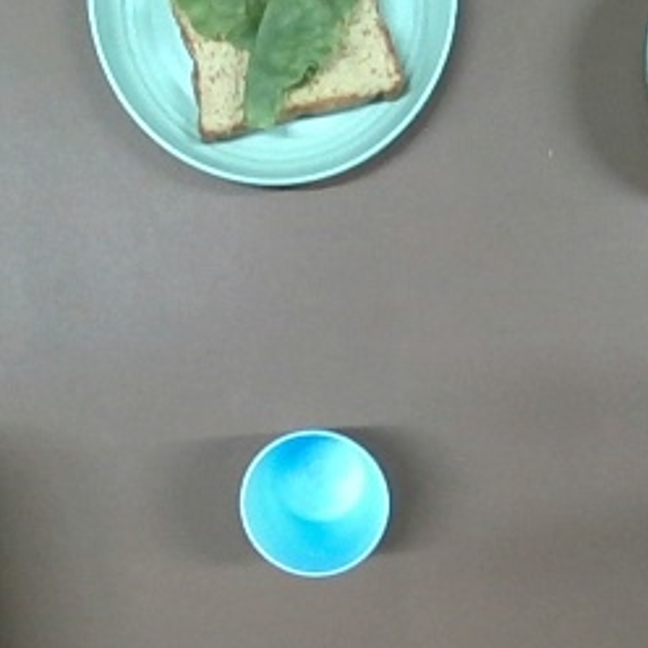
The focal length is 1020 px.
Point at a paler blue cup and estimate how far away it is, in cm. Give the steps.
Pixel: (314, 492)
Endpoints: (241, 502), (390, 502)
Size in the image = 390 - 241 = 149 px
Physical size ~ 8.3 cm
Distance = focal length * physical size / size in the image = 1020 * 8.3 / 149 = 56.8 cm
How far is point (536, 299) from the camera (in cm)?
59.2
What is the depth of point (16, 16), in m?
0.57
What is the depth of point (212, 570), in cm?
61.9
